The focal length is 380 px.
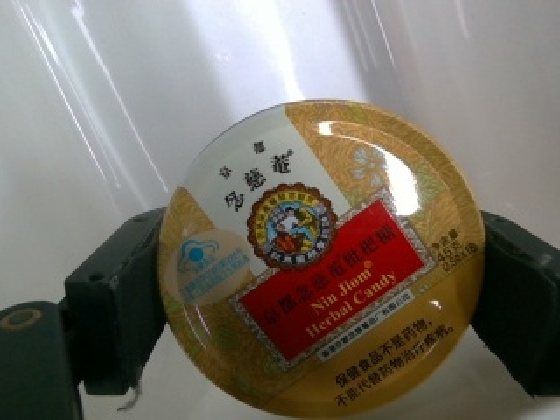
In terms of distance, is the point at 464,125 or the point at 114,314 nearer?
the point at 114,314

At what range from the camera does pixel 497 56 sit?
0.619 ft

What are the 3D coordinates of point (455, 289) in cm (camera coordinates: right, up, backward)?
(3.4, -1.6, -7.4)

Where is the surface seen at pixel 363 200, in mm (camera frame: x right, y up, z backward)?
(15, 2, -69)

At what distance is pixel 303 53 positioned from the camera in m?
0.18

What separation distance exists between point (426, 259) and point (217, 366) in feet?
0.15

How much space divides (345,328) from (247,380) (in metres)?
0.02

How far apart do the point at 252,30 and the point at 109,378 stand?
156 millimetres

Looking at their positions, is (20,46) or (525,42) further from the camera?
(525,42)

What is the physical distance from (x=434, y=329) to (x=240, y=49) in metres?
0.15

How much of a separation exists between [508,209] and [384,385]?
0.551 feet

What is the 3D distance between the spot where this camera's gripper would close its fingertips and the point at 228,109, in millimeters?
92

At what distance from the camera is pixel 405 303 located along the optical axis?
0.240 ft

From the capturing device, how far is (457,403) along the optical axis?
21.8 centimetres

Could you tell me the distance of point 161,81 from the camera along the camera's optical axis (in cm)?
17.4

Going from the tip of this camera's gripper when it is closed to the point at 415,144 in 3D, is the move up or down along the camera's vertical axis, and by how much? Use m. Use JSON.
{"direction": "up", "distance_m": 0.018}

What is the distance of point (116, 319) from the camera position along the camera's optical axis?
0.210 feet

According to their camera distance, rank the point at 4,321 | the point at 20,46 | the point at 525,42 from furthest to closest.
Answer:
1. the point at 525,42
2. the point at 20,46
3. the point at 4,321

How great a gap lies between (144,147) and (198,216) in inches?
4.83

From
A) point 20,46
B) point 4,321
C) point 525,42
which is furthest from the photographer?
point 525,42

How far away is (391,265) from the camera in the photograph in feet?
0.23

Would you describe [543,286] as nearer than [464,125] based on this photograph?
Yes

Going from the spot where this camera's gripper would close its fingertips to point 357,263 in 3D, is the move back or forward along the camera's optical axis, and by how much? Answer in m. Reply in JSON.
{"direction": "back", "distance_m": 0.041}

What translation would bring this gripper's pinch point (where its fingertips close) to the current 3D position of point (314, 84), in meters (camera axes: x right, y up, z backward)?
(0.007, 0.066, -0.069)

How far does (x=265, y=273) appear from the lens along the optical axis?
0.233 ft

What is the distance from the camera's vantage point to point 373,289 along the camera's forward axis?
7.2cm

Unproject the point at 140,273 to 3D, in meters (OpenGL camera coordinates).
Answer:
(-0.026, -0.012, -0.072)
